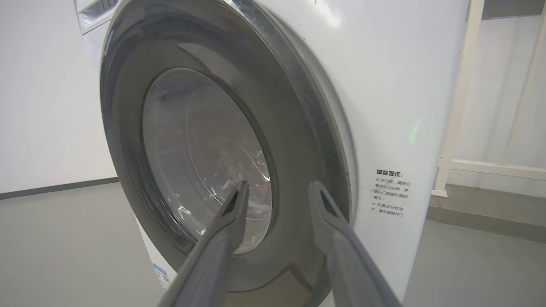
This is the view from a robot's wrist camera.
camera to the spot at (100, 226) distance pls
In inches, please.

The camera is 36.8 in from the spot at (100, 226).

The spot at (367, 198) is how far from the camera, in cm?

Around 20.7 cm.

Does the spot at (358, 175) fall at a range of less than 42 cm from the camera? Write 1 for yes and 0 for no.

1

